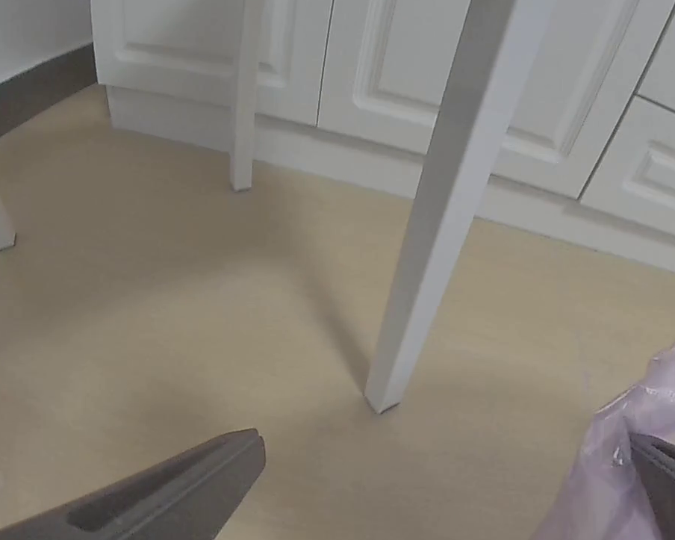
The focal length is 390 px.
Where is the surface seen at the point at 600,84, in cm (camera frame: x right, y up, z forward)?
(31.9, 23.7, 37.6)

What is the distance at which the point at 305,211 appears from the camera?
1.776ft

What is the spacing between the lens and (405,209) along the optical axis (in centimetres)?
57.0

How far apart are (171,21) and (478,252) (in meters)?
0.552

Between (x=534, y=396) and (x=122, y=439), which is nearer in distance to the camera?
(x=122, y=439)

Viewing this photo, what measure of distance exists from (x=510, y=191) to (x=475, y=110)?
0.435 metres

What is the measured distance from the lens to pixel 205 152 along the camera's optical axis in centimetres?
62.4

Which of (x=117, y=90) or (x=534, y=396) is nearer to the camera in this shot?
(x=534, y=396)

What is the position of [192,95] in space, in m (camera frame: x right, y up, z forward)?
(-0.231, 0.258, 0.561)

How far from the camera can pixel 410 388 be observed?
357mm

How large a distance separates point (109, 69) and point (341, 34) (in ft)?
1.302

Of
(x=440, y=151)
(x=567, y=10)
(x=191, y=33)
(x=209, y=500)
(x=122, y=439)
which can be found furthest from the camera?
(x=191, y=33)

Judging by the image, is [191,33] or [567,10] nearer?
[567,10]

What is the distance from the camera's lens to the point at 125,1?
0.481 meters

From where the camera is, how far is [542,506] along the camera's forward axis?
10.80 inches

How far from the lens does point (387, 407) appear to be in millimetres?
332

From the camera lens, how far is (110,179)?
54.9cm

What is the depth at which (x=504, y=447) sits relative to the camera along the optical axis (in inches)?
12.39

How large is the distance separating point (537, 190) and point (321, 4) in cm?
39.8

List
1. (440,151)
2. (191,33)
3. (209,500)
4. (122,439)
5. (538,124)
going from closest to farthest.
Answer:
(209,500), (440,151), (122,439), (538,124), (191,33)

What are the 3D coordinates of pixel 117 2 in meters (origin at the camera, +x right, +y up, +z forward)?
(-0.351, 0.382, 0.484)

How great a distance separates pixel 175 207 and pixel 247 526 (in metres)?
0.400

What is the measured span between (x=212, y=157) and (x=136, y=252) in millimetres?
230
